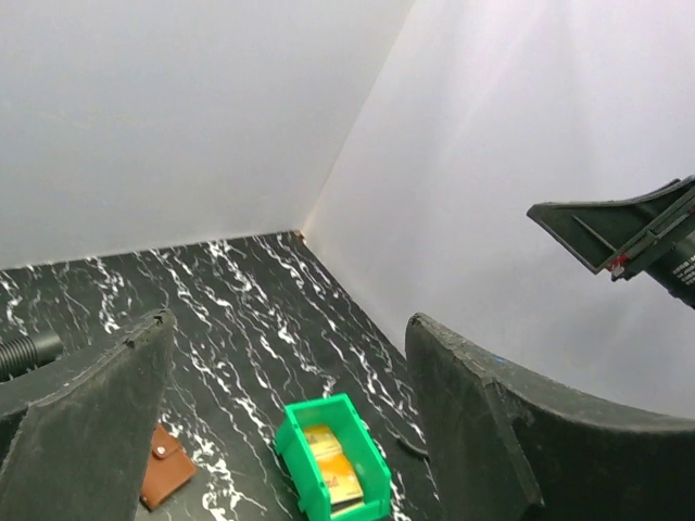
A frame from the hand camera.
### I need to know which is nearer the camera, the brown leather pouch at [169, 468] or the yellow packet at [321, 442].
the brown leather pouch

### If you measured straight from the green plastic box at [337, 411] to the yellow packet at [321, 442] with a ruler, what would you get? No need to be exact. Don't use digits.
two inches

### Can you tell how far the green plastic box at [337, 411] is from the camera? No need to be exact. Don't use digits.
thirty inches

